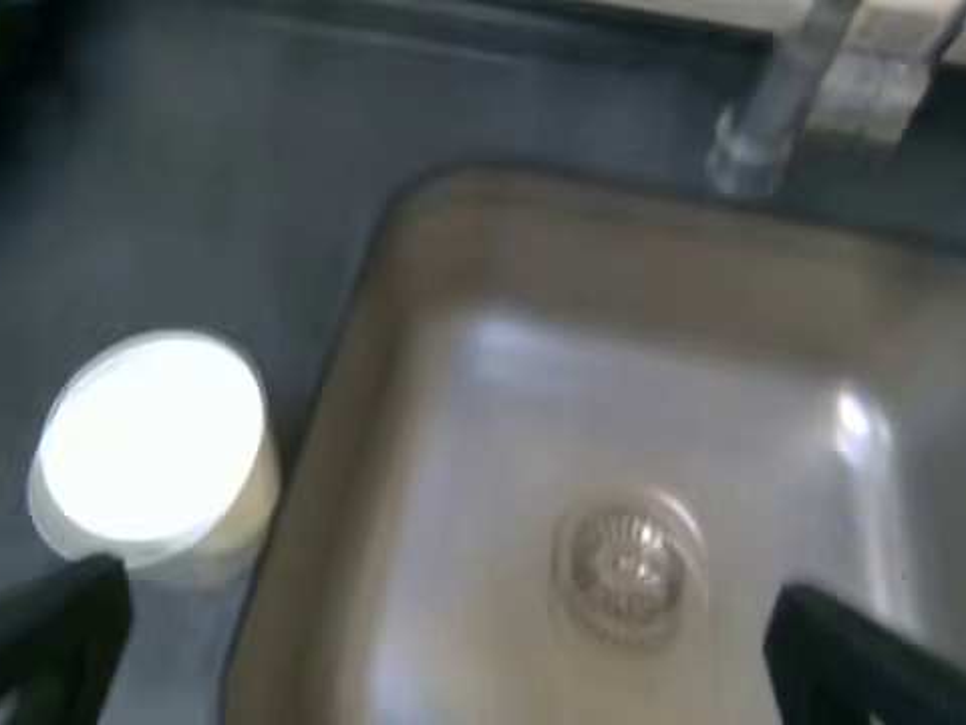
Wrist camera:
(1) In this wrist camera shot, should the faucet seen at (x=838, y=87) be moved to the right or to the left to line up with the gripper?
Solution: Left.
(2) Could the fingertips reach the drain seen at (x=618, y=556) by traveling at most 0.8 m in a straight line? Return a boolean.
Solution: True
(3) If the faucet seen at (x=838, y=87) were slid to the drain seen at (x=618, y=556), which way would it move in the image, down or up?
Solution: Down.
